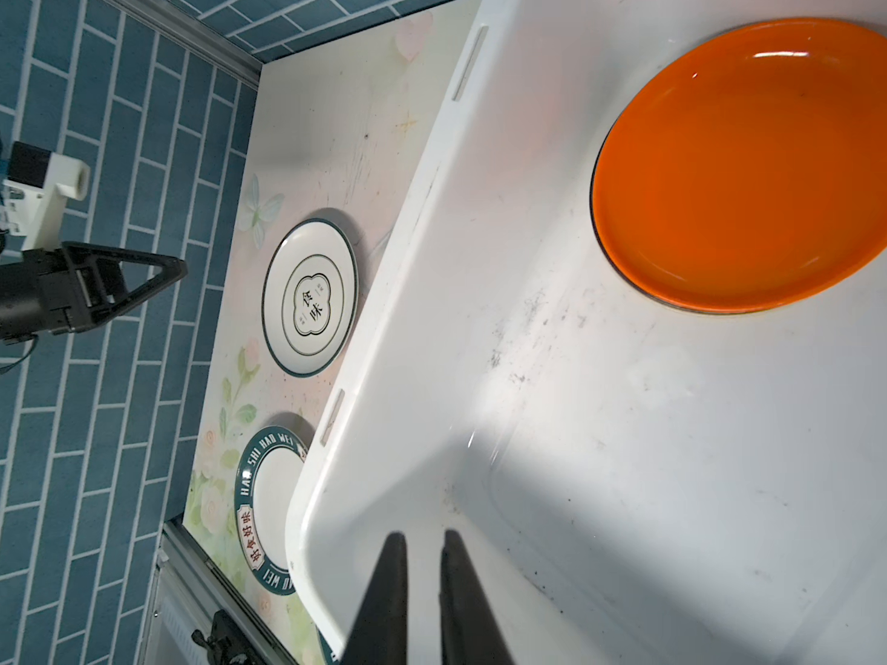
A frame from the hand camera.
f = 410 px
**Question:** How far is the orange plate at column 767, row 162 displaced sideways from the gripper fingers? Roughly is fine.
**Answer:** Estimate: 203 mm to the right.

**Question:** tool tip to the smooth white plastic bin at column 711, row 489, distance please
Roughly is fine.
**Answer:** It's 247 mm.

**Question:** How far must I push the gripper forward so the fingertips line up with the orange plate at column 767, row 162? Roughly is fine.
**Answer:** Roughly 182 mm ahead of the tips.

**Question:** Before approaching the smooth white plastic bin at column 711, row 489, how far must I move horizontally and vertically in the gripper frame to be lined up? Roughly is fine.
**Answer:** Move 185 mm to the right and 115 mm down.

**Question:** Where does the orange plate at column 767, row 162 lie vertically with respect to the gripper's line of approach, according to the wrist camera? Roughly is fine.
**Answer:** Should be 58 mm up.

